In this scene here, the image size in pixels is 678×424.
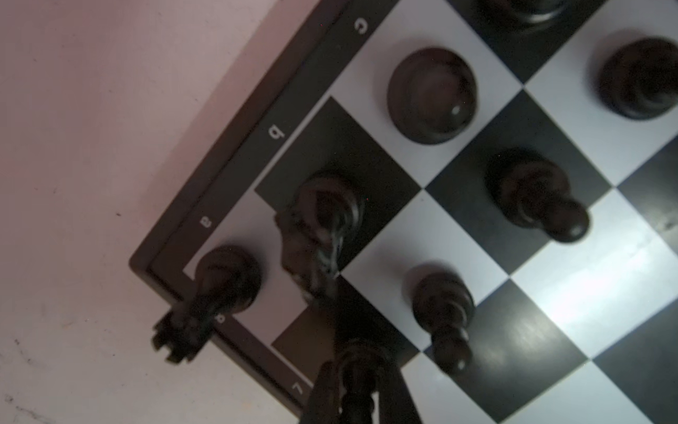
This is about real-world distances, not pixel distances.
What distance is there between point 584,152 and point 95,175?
14.5 centimetres

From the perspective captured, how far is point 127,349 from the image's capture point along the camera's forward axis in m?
0.141

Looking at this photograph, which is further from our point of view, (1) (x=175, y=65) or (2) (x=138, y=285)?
(2) (x=138, y=285)

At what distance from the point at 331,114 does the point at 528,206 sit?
0.049 meters

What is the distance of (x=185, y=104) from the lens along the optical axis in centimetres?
10.8

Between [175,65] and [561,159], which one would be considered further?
[175,65]

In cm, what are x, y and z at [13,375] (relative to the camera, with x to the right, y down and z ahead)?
(-13.3, 6.2, 15.4)

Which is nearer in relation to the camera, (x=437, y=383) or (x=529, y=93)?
(x=529, y=93)

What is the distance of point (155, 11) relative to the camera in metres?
0.101

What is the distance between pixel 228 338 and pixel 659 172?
122 mm

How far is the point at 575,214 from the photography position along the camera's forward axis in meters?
0.063

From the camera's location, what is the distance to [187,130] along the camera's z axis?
11.0cm

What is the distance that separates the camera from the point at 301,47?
0.270 feet

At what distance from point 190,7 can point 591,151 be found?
112 millimetres

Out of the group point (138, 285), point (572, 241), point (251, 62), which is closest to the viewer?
point (572, 241)

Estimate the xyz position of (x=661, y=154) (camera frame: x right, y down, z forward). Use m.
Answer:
(0.074, -0.013, 0.077)

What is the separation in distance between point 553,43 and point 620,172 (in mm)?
33

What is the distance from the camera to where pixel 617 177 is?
0.262 ft

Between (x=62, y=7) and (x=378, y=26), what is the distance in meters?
0.097

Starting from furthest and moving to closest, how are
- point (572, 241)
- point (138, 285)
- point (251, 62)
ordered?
1. point (138, 285)
2. point (251, 62)
3. point (572, 241)

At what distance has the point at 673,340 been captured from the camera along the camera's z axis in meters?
0.090

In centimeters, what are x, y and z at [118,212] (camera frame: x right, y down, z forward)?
(-7.5, 0.0, 12.3)

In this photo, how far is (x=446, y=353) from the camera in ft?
0.255
